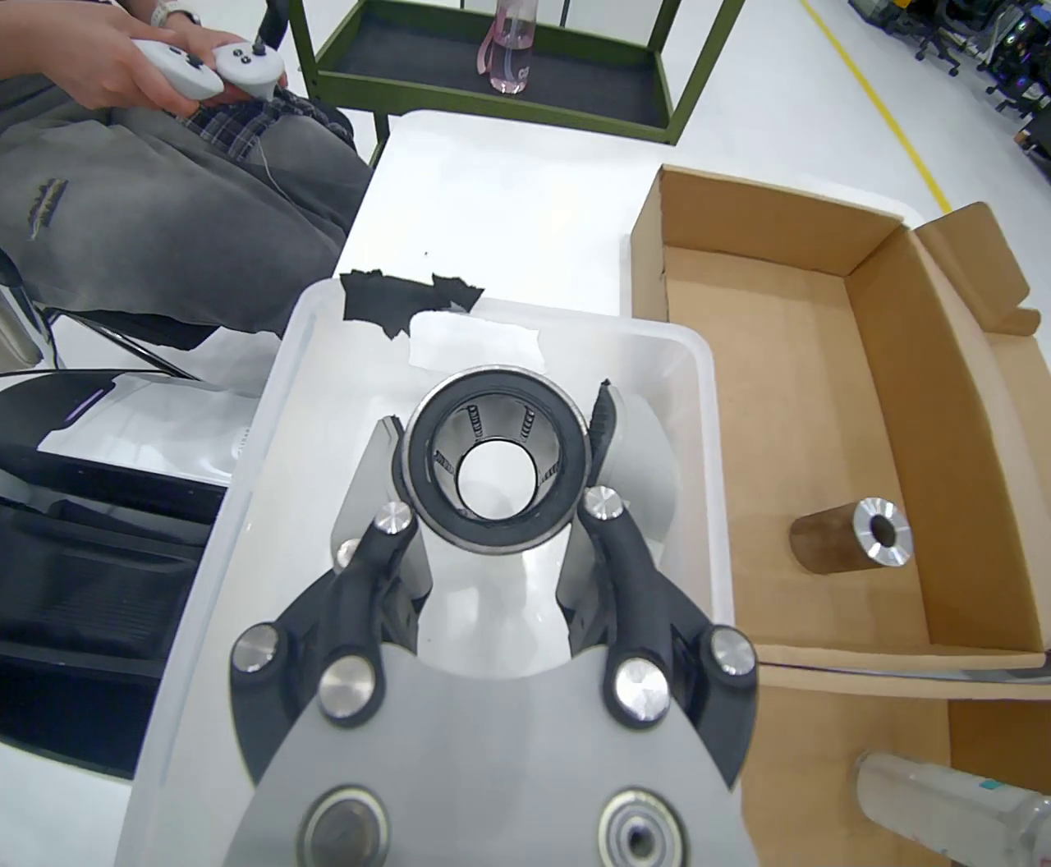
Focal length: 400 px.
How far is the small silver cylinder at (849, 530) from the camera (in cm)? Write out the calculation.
Actual size ≈ 3.7 cm
Opposite edges: (847, 503), (854, 570)
Size in the image = √((854 − 847)² + (570 − 503)²) = 67 px
Depth = focal length × actual size ÷ size in the image = 400 × 3.7 ÷ 67 = 22.1 cm
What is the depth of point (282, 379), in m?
0.167
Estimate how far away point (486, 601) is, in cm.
22.7
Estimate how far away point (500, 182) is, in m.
0.369
